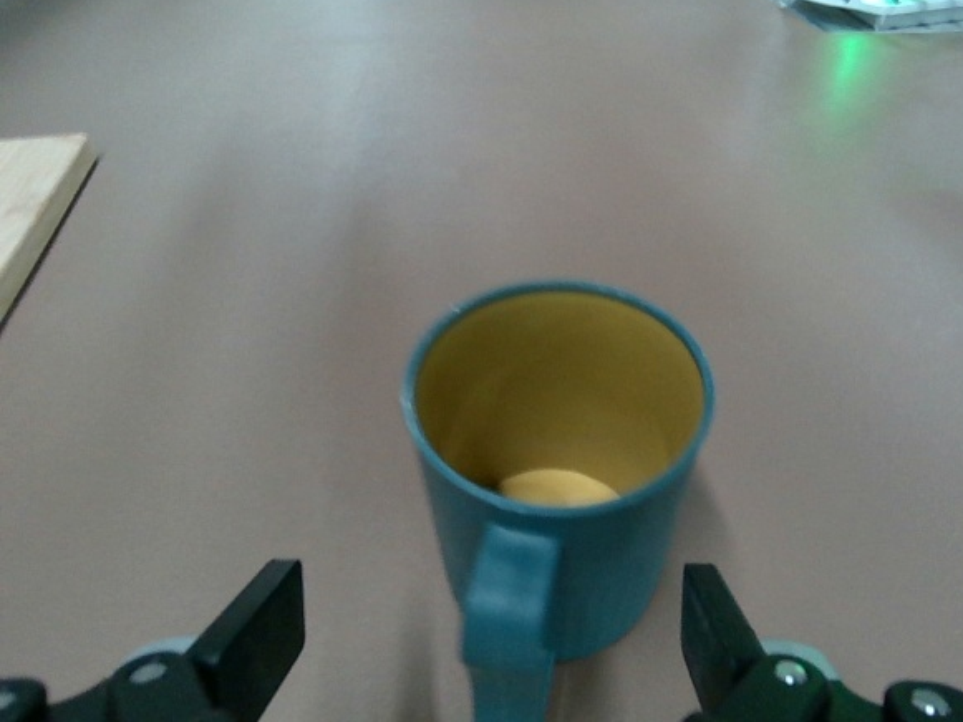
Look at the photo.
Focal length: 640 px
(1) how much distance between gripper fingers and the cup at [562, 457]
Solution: About 9.1 cm from the cup at [562, 457].
